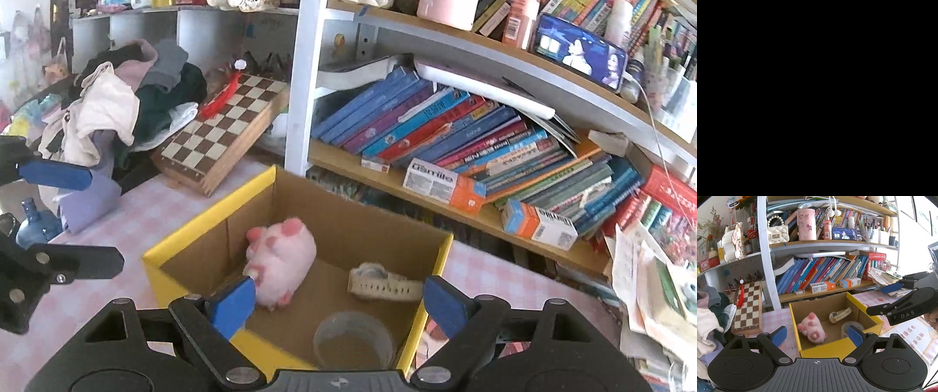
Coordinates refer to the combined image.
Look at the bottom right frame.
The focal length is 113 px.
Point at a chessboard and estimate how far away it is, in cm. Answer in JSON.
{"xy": [747, 307], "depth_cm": 43.3}
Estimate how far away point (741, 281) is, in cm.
45.3
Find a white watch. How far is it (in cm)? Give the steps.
Position in the image: (839, 315)
Opposite edges: (829, 320), (850, 307)
Size in pixels = √((850 - 829)² + (320 - 307)²) = 25 px
True size ≈ 9.5 cm
Depth = focal length × true size / size in pixels = 113 × 9.5 / 25 = 42.9 cm
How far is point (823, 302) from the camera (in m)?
0.431
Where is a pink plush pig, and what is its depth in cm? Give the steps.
Position in the image: (812, 328)
Opposite edges: (803, 319), (824, 340)
Size in pixels = √((824 - 803)² + (340 - 319)²) = 30 px
True size ≈ 10.1 cm
Depth = focal length × true size / size in pixels = 113 × 10.1 / 30 = 38.0 cm
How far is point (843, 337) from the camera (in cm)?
35.8
